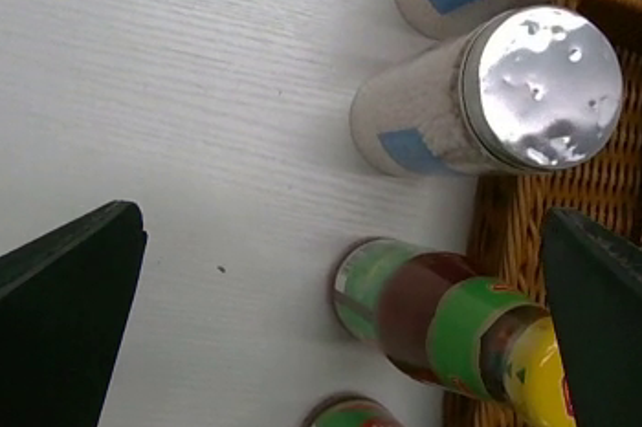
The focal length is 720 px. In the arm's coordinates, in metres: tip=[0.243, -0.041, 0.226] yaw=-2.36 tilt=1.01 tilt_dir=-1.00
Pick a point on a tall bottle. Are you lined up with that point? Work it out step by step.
Tall bottle: pixel (448, 325)
Spot straight below the gripper: (214, 213)
Gap right in the image ≈ 0.062 m
Gap up in the image ≈ -0.037 m
Image right, in the arm's axes = (cos(yaw), sin(yaw)) = (cos(-2.36), sin(-2.36)) = (-0.710, -0.704)
Image up, in the arm's axes = (-sin(yaw), cos(yaw)) = (0.704, -0.710)
Move = gap right × image right + gap up × image up = 0.062 × (-0.710, -0.704) + (-0.037) × (0.704, -0.710) = (-0.070, -0.017) m
New position = tip + move = (0.243, -0.041) + (-0.070, -0.017) = (0.173, -0.058) m
Length of the move = √((-0.070)² + (-0.017)²) = 0.072 m
Lined up (within 0.02 m)? 0.072 ≥ 0.02, so no
